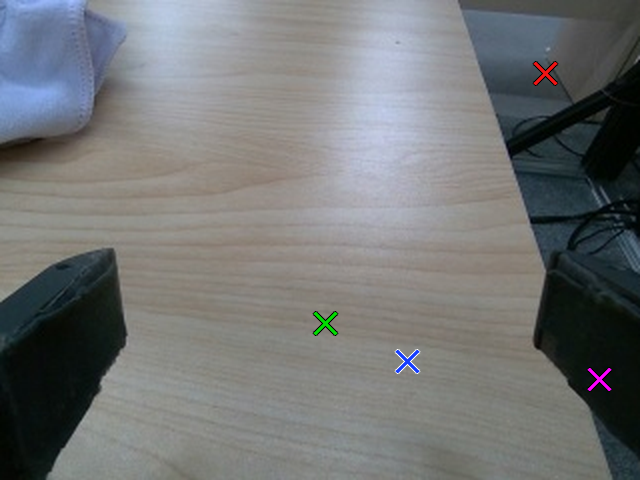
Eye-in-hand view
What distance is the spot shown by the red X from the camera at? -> Roughly 1783 millimetres.
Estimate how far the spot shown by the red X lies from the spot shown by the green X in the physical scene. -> Roughly 1993 millimetres.
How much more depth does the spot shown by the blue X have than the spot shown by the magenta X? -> Roughly 57 millimetres.
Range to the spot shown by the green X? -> Roughly 144 millimetres.
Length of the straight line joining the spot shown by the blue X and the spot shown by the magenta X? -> Roughly 63 millimetres.
